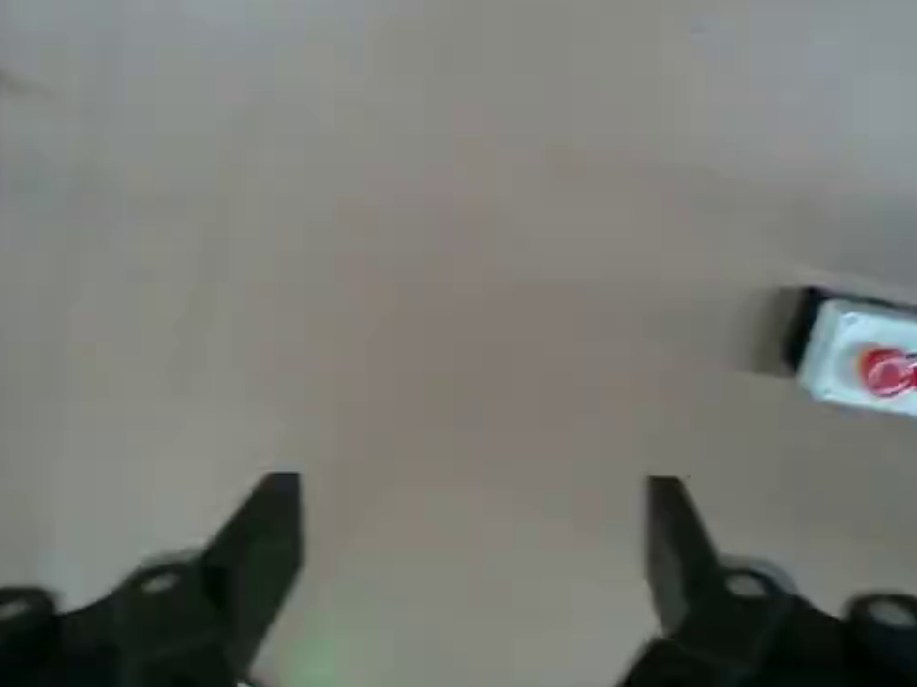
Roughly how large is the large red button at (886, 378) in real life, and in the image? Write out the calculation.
Real size: about 3.5 cm
Edge pixels: (886, 348), (886, 396)
Size in the image = 396 - 348 = 48 px
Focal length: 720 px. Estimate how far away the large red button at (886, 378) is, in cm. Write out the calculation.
Distance = focal length * real size / size in the image = 720 * 3.5 / 48 = 52.5 cm
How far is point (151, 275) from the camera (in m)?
0.554
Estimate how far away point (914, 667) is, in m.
0.084
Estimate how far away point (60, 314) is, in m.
0.559
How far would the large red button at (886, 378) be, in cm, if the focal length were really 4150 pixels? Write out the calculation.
Distance = focal length * real size / size in the image = 4150 * 3.5 / 48 = 302.6 cm
